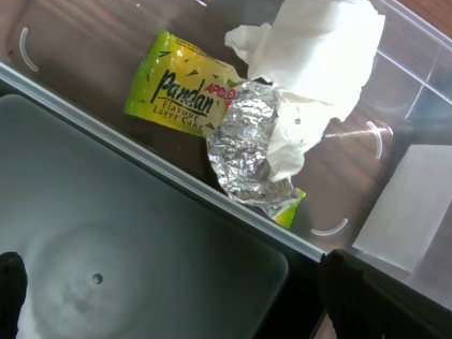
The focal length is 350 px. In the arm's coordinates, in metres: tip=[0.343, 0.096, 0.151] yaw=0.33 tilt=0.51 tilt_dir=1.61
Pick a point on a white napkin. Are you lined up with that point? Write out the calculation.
White napkin: pixel (311, 54)
Spot straight below the gripper: (138, 201)
Error right in the picture ≈ 0.094 m
Error up in the picture ≈ 0.092 m
Picture right, in the arm's axes = (cos(yaw), sin(yaw)) = (cos(0.33), sin(0.33)) = (0.946, 0.324)
Picture up, in the arm's axes = (-sin(yaw), cos(yaw)) = (-0.324, 0.946)
Move = error right * picture right + error up * picture up = 0.094 * (0.946, 0.324) + 0.092 * (-0.324, 0.946) = (0.059, 0.117) m
Target = tip + move = (0.343, 0.096) + (0.059, 0.117) = (0.402, 0.213) m
Length of the move = sqrt(0.059^2 + 0.117^2) = 0.131 m
Lined up (within 0.02 m)? 0.131 >= 0.02, so no
